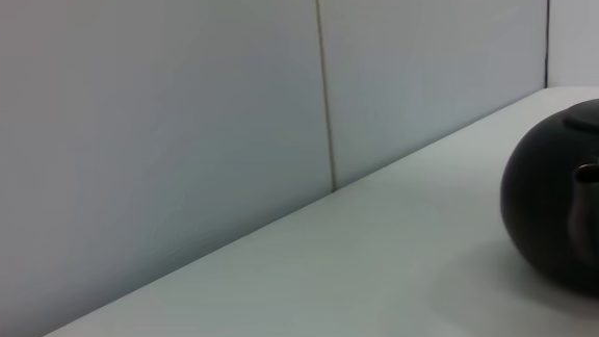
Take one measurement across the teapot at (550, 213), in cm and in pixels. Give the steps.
Actual span ≈ 8.6 cm
Endpoints: (550, 117), (550, 279)
Apparent span = 279 − 117 = 162 px
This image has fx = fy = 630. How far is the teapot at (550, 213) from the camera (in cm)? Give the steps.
Depth = focal length × actual span / apparent span = 630 × 8.6 / 162 = 33.4 cm
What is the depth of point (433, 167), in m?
0.566
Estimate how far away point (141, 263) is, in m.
0.428
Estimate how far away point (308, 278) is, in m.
0.398
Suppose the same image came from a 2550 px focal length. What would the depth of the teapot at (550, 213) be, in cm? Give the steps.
Depth = focal length × actual span / apparent span = 2550 × 8.6 / 162 = 135.4 cm
